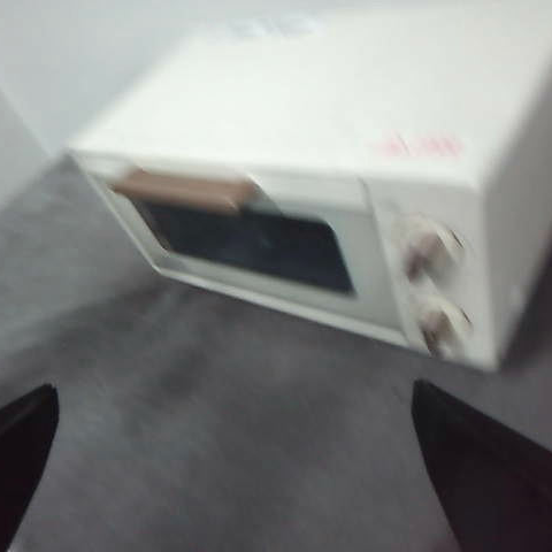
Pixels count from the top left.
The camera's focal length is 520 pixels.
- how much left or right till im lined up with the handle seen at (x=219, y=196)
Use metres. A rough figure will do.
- Left by 0.01 m
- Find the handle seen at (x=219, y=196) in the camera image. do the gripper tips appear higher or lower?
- Lower
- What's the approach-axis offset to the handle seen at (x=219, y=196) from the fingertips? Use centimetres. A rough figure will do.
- 23 cm
